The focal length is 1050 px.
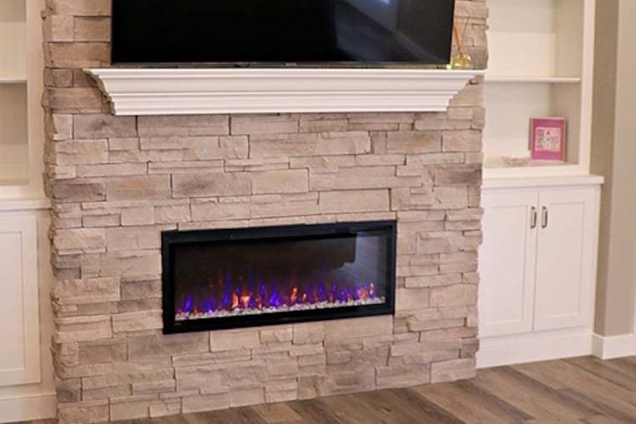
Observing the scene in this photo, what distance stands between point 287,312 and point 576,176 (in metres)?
1.61

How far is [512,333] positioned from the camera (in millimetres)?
5001

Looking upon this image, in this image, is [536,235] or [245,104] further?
[536,235]

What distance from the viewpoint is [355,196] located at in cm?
451

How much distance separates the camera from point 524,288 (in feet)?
16.4

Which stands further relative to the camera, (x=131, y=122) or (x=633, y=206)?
(x=633, y=206)

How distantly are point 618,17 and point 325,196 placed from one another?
169 cm

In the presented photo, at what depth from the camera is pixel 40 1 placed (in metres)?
4.15

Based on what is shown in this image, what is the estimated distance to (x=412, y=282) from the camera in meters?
4.66

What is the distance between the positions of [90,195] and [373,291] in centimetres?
132

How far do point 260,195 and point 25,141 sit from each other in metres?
1.04

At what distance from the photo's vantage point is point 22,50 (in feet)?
14.4

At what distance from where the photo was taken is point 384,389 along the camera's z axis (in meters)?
4.66

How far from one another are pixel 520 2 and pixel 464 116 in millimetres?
884

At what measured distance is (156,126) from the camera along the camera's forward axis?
415 centimetres

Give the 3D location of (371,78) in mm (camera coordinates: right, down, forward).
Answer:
(223, -553, 4318)

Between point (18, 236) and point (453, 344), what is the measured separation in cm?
197

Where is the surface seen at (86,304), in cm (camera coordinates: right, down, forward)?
(-92, 36, 416)

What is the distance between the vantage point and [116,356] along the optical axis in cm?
423

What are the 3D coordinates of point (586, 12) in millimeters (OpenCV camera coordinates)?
(1304, -966, 5029)
